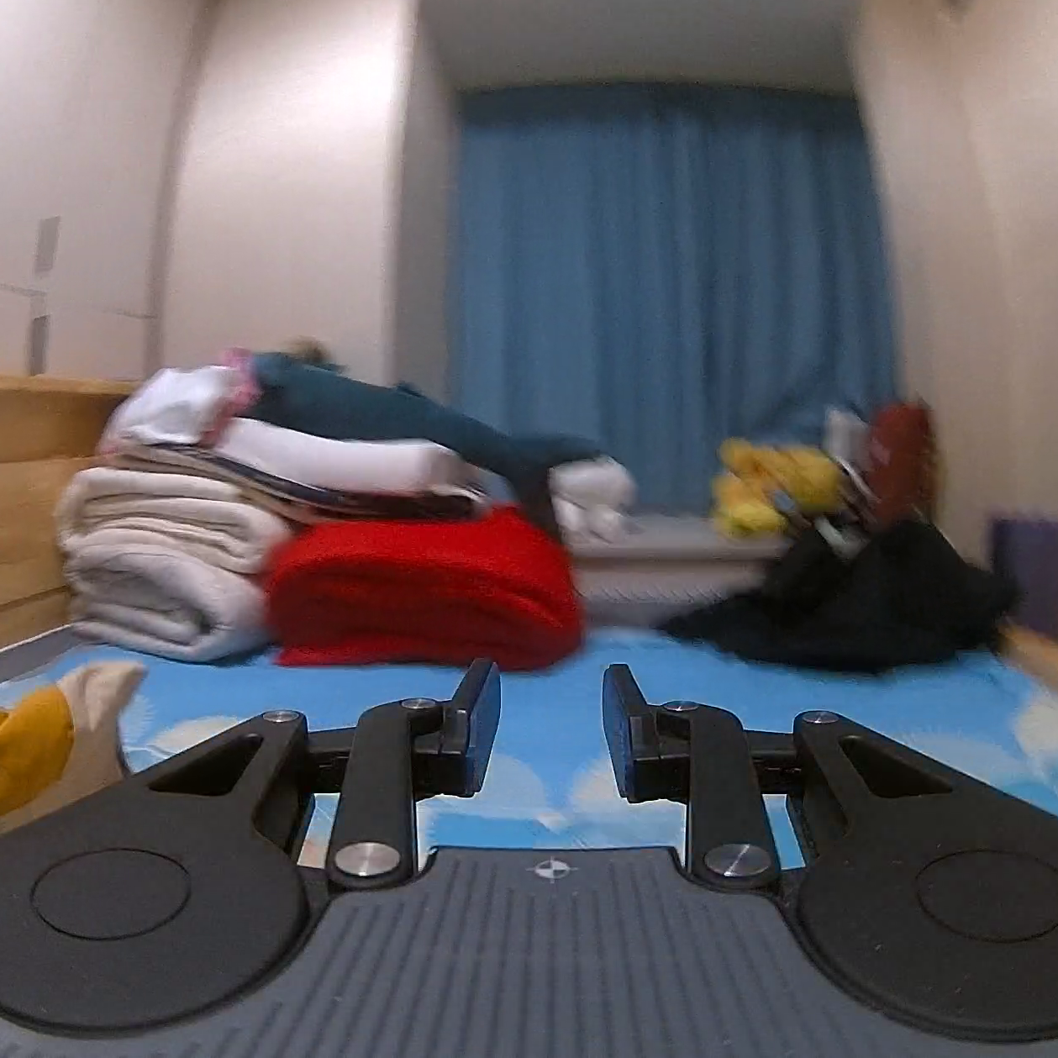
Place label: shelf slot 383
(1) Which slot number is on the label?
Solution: 383
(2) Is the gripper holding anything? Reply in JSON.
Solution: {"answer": "no"}
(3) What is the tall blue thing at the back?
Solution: A curtain
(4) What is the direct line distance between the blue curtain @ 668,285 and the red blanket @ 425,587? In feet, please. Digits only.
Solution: 5.1
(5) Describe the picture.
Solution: A black and grey gripper faces a bed-like surface with a blue patterned cover, holding piles of folded fabric, a red bundle and a dark heap in front of a blue curtain.
